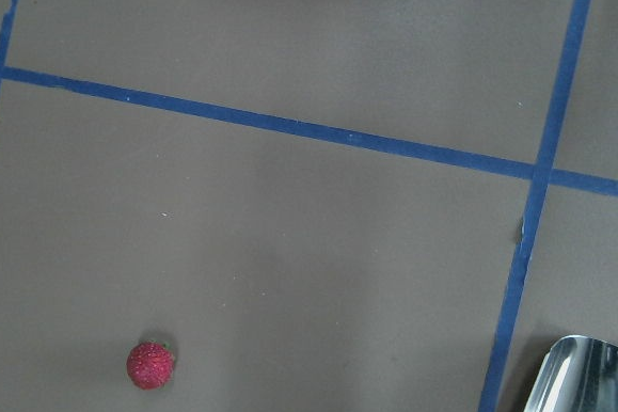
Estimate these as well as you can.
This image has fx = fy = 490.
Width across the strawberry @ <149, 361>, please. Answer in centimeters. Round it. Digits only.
3
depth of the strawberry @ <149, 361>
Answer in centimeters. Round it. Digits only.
34
